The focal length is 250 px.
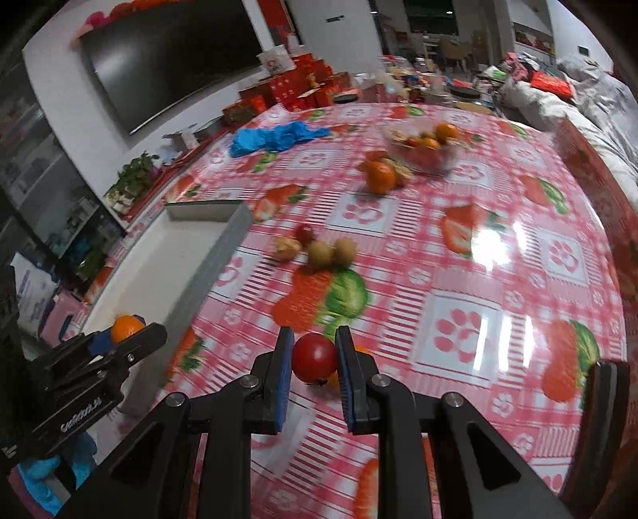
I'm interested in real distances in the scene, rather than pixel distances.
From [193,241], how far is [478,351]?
0.368 meters

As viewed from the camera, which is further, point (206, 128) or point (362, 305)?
point (206, 128)

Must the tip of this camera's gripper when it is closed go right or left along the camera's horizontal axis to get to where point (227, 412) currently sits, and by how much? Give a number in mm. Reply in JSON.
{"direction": "left", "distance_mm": 25}

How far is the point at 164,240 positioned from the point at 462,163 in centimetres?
49.4

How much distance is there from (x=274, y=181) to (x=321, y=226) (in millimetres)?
151

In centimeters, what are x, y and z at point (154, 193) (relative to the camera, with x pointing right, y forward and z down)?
(-105.7, 133.2, -53.1)

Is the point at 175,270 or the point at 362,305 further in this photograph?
the point at 175,270

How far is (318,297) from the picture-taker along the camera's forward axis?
8.76 inches

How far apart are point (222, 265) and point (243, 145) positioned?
34.6cm

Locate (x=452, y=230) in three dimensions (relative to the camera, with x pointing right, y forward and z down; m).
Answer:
(0.147, 0.225, -0.045)

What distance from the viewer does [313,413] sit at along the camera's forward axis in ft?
0.529

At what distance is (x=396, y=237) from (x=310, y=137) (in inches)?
12.99

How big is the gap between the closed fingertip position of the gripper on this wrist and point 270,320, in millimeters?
100

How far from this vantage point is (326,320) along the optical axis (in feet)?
0.676

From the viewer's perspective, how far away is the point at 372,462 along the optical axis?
12.8cm

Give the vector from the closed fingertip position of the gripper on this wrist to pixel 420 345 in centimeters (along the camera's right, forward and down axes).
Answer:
(8.2, 4.1, 1.9)

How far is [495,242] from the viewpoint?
0.200 m

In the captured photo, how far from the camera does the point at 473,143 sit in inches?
12.46

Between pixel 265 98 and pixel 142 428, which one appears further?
pixel 265 98

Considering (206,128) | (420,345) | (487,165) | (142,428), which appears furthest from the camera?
(206,128)

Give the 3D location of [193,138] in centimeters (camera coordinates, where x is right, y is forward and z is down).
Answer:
(-96.0, 159.7, -108.2)

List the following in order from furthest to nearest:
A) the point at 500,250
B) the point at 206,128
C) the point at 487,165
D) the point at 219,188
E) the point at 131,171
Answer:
the point at 206,128, the point at 131,171, the point at 219,188, the point at 487,165, the point at 500,250

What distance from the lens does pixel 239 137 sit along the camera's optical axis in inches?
19.03

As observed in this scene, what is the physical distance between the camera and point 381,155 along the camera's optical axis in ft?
1.138

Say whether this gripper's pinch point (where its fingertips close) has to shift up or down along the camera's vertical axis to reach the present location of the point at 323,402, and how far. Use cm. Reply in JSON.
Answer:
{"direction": "down", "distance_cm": 6.0}

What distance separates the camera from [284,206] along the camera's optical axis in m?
0.322

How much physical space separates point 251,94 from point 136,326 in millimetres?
2181
